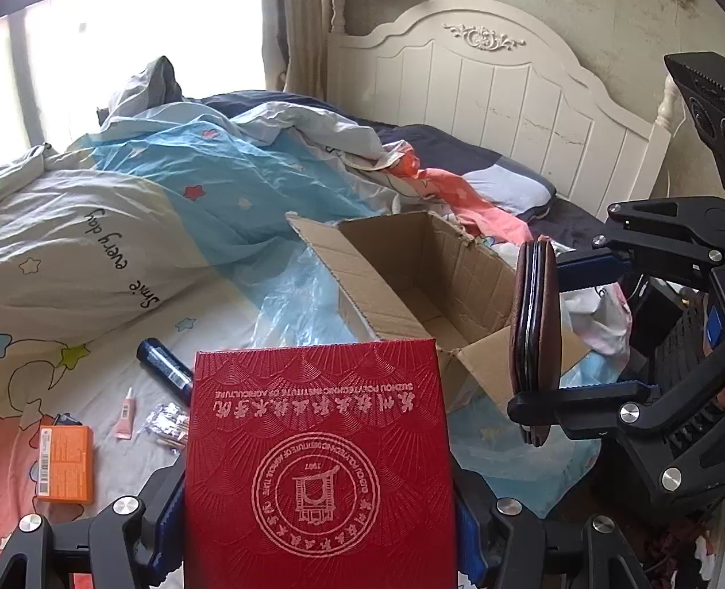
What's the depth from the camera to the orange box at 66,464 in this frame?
about 27.4 cm

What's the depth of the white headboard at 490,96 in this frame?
about 113.8 cm

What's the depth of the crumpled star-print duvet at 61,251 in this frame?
about 38.0 cm

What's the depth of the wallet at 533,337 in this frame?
about 10.6 cm

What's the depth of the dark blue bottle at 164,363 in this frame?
about 42.1 cm

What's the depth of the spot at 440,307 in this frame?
about 57.8 cm

